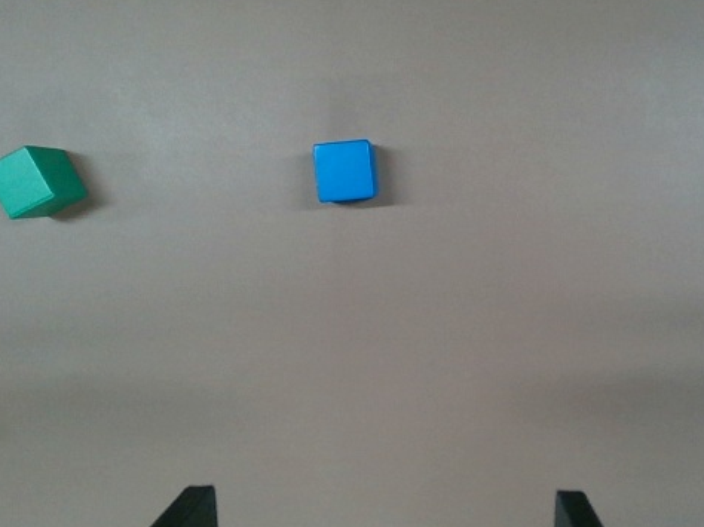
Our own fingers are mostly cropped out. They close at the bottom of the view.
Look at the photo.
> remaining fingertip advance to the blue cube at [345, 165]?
34.4 centimetres
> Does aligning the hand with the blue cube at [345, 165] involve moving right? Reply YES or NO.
NO
